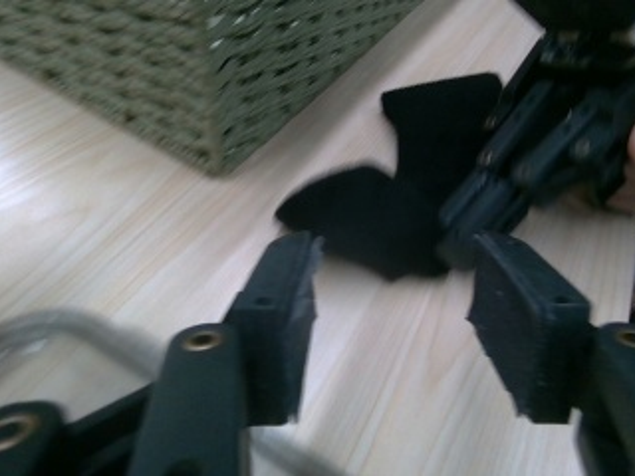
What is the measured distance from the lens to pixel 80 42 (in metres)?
0.201

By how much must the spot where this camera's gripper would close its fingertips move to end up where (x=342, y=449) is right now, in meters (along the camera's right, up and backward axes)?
(-0.011, -0.066, -0.036)

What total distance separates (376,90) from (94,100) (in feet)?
0.525

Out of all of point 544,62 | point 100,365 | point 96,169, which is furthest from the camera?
point 96,169

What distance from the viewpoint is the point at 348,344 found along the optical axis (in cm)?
17.2

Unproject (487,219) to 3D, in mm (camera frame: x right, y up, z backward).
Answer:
(72, 8, -176)

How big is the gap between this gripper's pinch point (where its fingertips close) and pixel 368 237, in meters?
0.064

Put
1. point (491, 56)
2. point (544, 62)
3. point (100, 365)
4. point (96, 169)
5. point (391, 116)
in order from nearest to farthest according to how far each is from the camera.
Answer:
point (100, 365) < point (544, 62) < point (96, 169) < point (391, 116) < point (491, 56)

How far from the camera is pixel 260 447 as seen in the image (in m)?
0.146

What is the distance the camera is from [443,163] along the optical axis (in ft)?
0.752

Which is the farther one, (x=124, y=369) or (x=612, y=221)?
(x=612, y=221)

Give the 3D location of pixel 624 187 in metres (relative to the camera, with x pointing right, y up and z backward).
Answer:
(0.144, 0.024, -0.189)

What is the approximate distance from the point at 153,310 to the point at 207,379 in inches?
4.76

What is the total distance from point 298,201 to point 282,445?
0.090 metres

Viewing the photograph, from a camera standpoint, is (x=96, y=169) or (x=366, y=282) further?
(x=96, y=169)

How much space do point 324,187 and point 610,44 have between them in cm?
12.8

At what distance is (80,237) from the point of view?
0.624 ft

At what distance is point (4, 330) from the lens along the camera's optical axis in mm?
162

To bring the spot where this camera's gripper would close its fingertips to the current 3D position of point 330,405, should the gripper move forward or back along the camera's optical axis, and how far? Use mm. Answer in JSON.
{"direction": "forward", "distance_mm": 45}

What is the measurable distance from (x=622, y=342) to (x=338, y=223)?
121mm

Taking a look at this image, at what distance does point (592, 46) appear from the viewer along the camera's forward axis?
166 mm

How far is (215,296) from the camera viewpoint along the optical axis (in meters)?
0.179

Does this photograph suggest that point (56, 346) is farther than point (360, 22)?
No

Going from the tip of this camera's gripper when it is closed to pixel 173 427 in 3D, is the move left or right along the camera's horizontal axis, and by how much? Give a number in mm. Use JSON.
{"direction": "left", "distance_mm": 37}

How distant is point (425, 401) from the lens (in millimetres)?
160

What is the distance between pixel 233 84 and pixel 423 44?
0.189 m

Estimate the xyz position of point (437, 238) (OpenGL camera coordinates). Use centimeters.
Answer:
(5.2, 0.0, -18.3)
